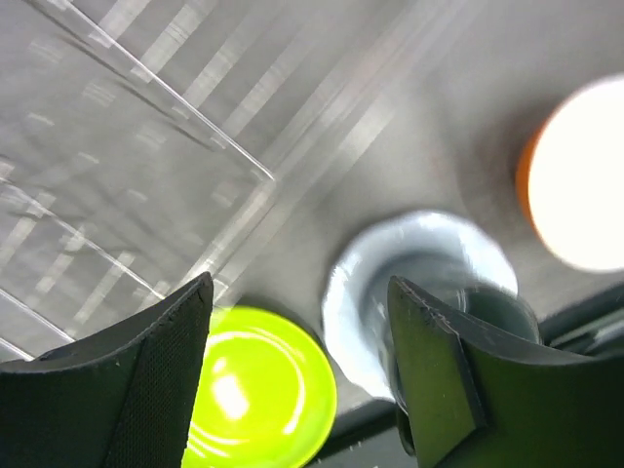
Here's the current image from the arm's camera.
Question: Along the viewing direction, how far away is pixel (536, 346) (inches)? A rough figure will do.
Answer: ~3 inches

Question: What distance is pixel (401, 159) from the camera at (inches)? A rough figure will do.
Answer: ~11 inches

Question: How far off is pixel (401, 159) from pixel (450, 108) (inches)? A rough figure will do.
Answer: ~2 inches

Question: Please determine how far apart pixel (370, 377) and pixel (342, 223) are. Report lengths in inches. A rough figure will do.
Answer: ~5 inches

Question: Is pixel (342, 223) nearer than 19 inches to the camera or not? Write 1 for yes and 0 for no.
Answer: 1

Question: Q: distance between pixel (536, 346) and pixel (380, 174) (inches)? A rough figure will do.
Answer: ~9 inches

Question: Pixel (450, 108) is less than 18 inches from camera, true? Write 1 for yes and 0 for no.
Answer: 1

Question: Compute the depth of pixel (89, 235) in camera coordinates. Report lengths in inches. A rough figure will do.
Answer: ~11 inches

